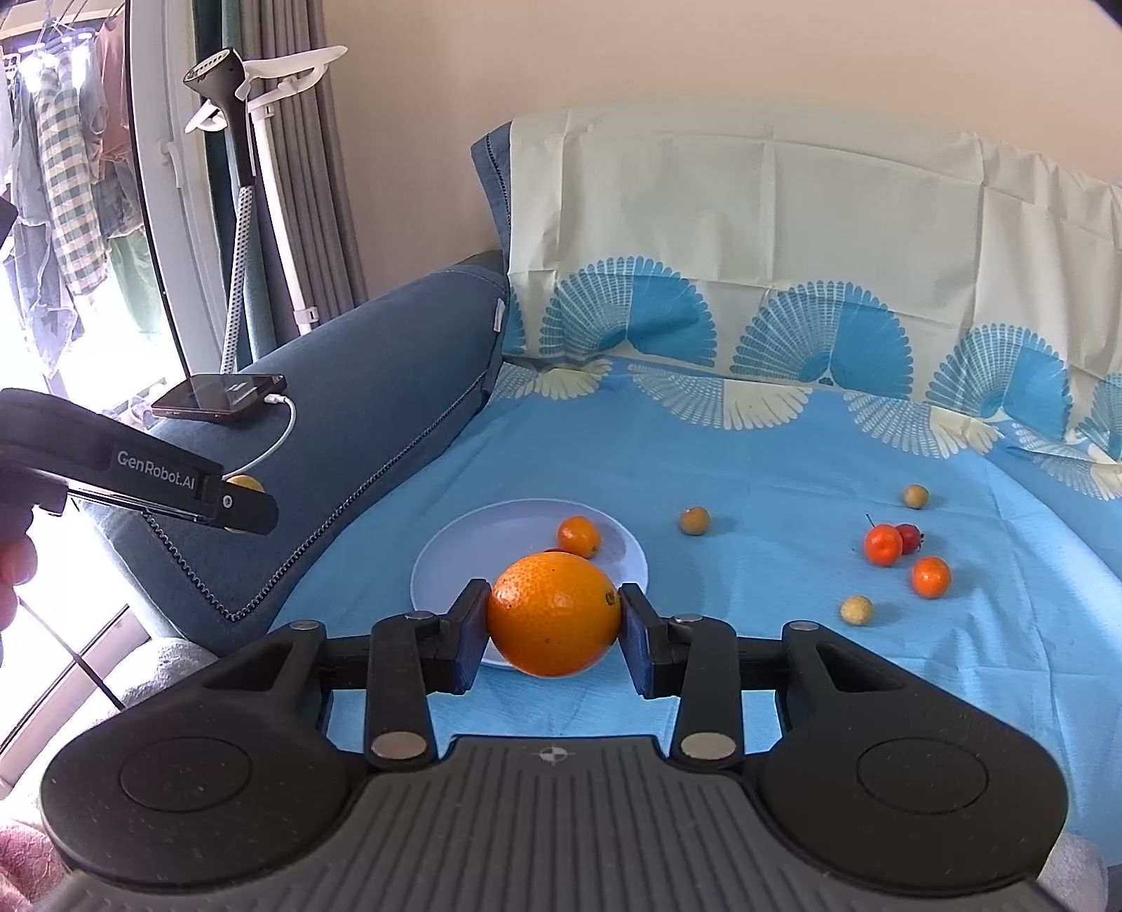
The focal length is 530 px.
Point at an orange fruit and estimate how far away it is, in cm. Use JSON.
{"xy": [555, 606], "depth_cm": 11.8}
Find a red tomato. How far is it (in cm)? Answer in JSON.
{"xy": [882, 539], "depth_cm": 40.3}
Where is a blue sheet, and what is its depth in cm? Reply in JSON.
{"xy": [613, 454], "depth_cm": 59.5}
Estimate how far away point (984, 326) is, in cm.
52.7
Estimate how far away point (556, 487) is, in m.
0.55
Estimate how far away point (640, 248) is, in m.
0.67
